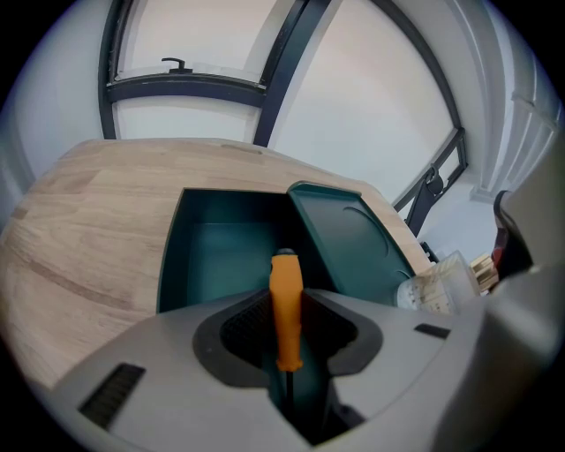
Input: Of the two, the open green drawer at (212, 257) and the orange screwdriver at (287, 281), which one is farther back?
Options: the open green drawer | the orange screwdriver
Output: the open green drawer
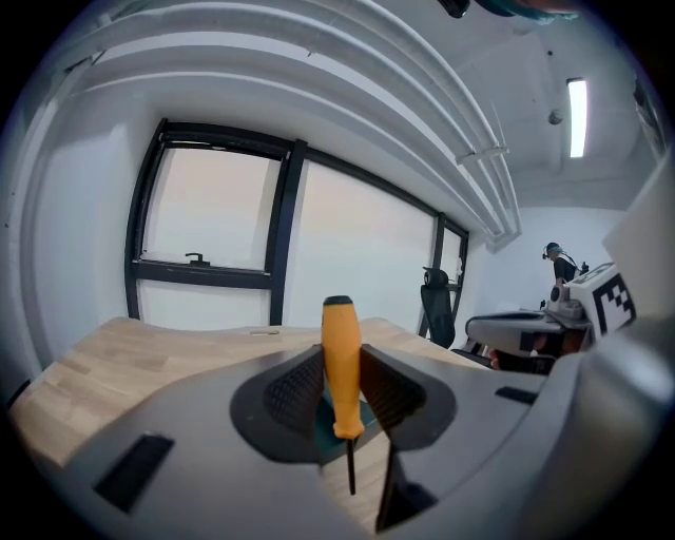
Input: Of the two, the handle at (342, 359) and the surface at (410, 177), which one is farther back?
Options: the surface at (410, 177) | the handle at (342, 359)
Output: the surface at (410, 177)
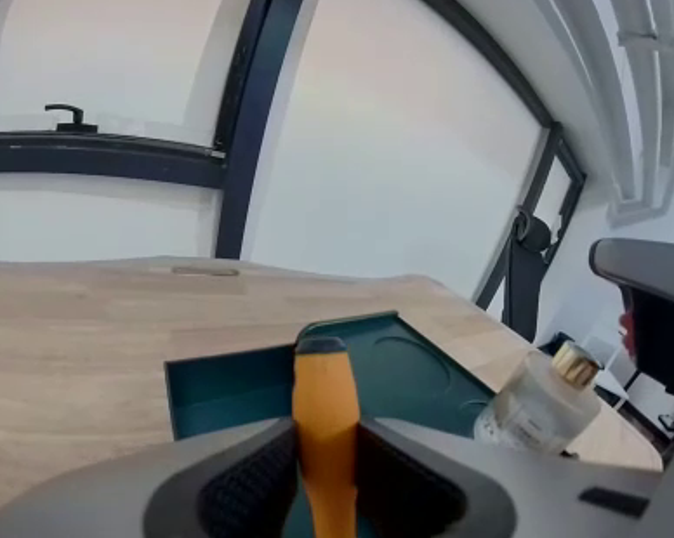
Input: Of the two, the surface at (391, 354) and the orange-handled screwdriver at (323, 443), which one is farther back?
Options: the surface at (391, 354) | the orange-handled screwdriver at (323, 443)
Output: the surface at (391, 354)
